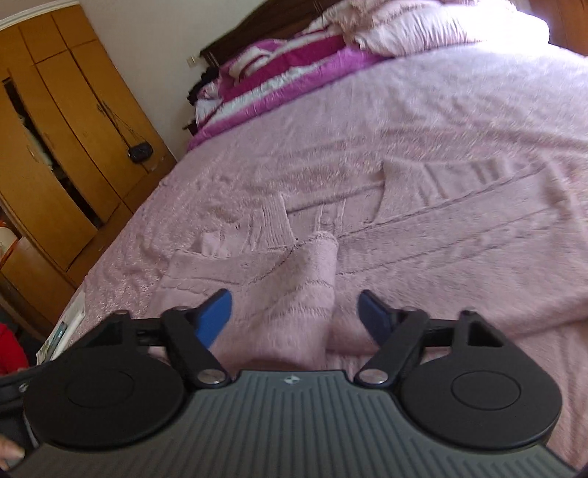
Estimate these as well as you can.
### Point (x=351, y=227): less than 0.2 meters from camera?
no

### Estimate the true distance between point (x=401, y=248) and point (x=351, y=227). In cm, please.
About 6.7 centimeters, straight-line.

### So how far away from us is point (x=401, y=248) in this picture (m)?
Its depth is about 0.202 meters.

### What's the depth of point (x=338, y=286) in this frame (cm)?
20.0 centimeters from the camera.

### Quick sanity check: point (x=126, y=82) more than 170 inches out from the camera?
no

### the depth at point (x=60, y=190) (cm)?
About 136.2 centimeters.

